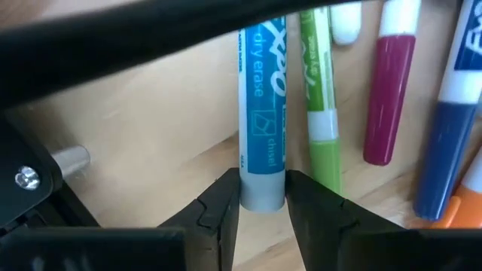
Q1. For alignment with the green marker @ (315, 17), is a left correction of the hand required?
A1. Nope

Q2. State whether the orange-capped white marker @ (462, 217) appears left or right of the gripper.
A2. right

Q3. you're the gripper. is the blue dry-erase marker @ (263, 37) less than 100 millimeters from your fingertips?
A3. Yep

